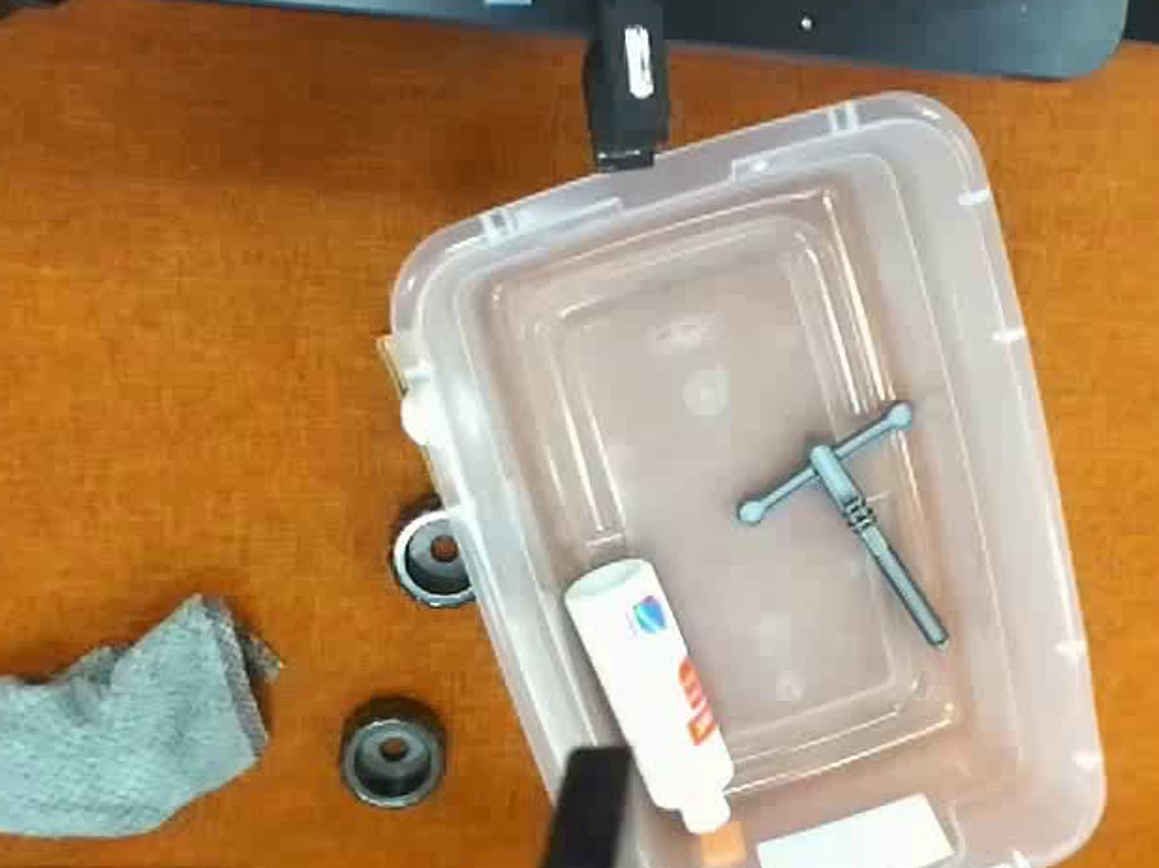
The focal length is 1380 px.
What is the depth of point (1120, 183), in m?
0.709
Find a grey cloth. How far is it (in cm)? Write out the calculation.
Pixel: (72, 754)
Edges: (62, 673), (122, 836)
Apparent size = √((122 - 62)² + (836 - 673)²) = 174 px
Actual size ≈ 10.0 cm
Distance = focal length · actual size / apparent size = 1380 · 10.0 / 174 = 79.3 cm
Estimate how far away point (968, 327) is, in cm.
67.4
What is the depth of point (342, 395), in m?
0.741
